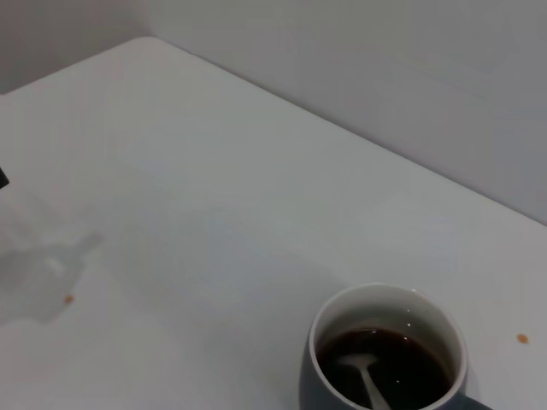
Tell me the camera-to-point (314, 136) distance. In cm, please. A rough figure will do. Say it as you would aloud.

fifty-three centimetres

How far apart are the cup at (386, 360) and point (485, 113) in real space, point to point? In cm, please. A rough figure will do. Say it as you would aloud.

twenty-one centimetres

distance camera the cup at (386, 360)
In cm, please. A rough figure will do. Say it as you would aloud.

thirty-two centimetres

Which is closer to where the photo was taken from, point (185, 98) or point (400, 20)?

point (400, 20)

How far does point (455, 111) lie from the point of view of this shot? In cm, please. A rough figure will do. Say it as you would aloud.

forty-three centimetres

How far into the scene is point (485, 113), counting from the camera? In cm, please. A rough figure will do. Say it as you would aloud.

forty-one centimetres

